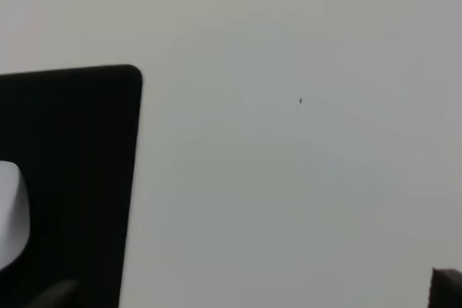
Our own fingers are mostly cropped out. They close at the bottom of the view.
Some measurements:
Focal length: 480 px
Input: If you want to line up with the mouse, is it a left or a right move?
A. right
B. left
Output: B
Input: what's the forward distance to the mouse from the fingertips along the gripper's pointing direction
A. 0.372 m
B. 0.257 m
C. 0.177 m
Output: B
